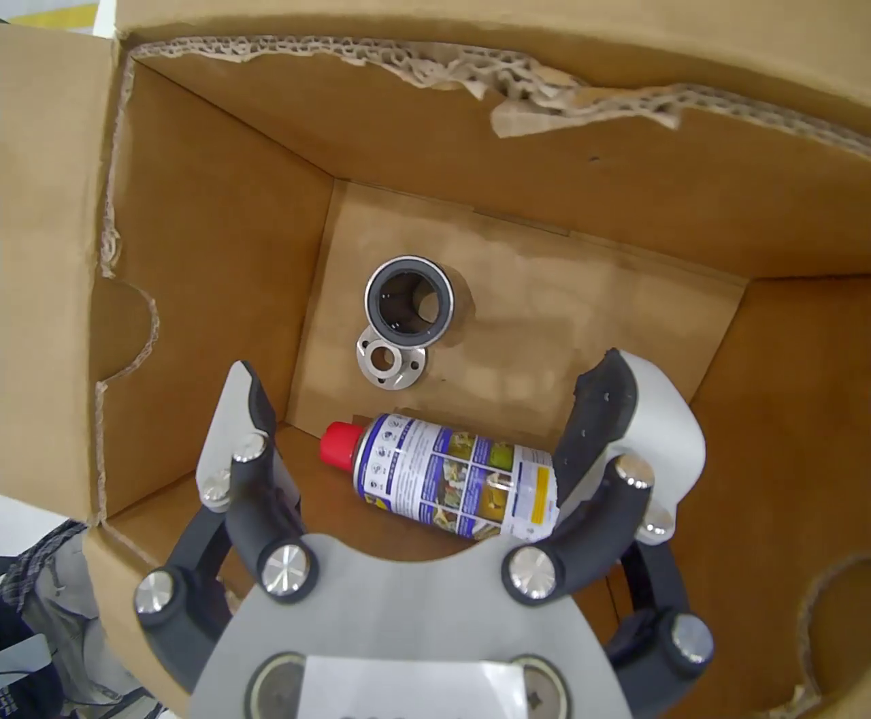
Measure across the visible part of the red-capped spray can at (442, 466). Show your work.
Actual size ≈ 6.0 cm
Endpoints: (428, 524), (452, 429)
Size in pixels = √((452 − 428)² + (524 − 429)²) = 98 px
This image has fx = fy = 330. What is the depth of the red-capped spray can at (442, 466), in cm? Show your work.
Distance = focal length × actual size ÷ size in pixels = 330 × 6.0 ÷ 98 = 20.2 cm
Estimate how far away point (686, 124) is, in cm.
7.0
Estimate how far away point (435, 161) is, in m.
0.149
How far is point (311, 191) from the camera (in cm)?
22.9
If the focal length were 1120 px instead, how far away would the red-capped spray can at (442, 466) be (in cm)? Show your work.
Distance = focal length × actual size ÷ size in pixels = 1120 × 6.0 ÷ 98 = 68.6 cm
